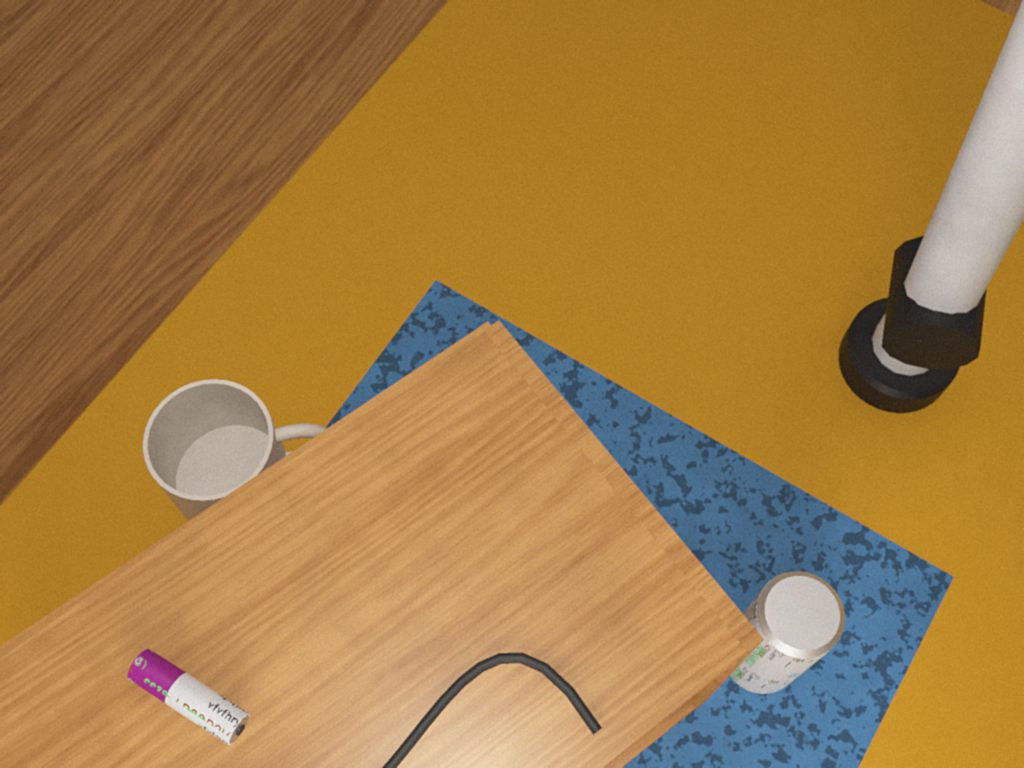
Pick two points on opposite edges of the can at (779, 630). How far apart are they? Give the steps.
True size ~ 4.9 cm
Opposite edges: (752, 603), (812, 663)
Size in pixels = sqrt((812 - 752)**2 + (663 - 603)**2) = 85 px
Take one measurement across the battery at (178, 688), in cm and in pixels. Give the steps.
True size ~ 6.8 cm
Opposite edges: (134, 660), (242, 731)
Size in pixels = sqrt((242 - 134)**2 + (731 - 660)**2) = 129 px
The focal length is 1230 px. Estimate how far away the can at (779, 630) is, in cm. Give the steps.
Distance from the camera = focal length * true size / size in pixels = 1230 * 4.9 / 85 = 70.9 cm
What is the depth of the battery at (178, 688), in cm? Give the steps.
Distance from the camera = focal length * true size / size in pixels = 1230 * 6.8 / 129 = 64.8 cm
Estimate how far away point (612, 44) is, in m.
1.072
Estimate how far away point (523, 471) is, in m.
0.699
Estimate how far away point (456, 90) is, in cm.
105.2
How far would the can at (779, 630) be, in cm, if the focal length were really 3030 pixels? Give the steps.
Distance from the camera = focal length * true size / size in pixels = 3030 * 4.9 / 85 = 174.7 cm
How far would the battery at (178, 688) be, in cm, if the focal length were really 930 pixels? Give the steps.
Distance from the camera = focal length * true size / size in pixels = 930 * 6.8 / 129 = 49.0 cm
